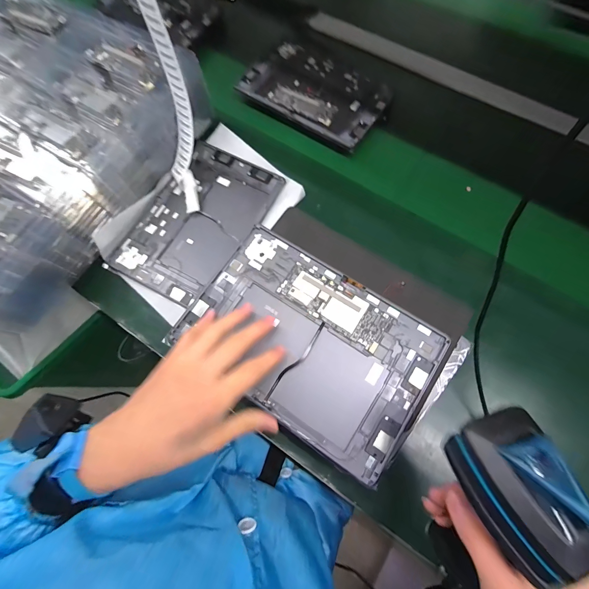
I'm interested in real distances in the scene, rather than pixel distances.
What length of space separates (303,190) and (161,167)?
0.221 meters

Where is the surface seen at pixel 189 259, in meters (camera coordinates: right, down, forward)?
(-0.156, -0.052, 0.456)

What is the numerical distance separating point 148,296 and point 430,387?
14.98 inches

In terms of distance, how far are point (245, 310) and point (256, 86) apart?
1.497 feet

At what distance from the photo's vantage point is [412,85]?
0.563 meters

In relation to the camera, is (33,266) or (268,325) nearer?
(268,325)

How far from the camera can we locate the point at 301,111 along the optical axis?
1.753ft

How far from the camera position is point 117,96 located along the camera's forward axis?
426 millimetres

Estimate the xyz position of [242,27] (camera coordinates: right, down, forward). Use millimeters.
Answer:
(-105, -541, 622)

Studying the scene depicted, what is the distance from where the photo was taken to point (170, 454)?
24.1cm

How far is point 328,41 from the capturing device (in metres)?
0.637

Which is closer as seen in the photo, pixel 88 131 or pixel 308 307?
pixel 308 307

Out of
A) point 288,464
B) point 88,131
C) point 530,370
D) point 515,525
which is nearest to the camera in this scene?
point 515,525

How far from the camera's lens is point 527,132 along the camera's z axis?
0.520m

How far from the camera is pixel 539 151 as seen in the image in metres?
0.528

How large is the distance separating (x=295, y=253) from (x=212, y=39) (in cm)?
54.1

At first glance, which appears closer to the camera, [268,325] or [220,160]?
[268,325]

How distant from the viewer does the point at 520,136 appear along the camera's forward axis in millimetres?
524

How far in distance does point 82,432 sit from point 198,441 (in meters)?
0.098

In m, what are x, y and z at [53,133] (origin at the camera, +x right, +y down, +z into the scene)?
(-0.323, -0.216, 0.410)

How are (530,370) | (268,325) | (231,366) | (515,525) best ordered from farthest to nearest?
(530,370) > (268,325) > (231,366) > (515,525)

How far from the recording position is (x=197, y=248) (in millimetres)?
461

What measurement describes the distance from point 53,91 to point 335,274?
1.529 feet
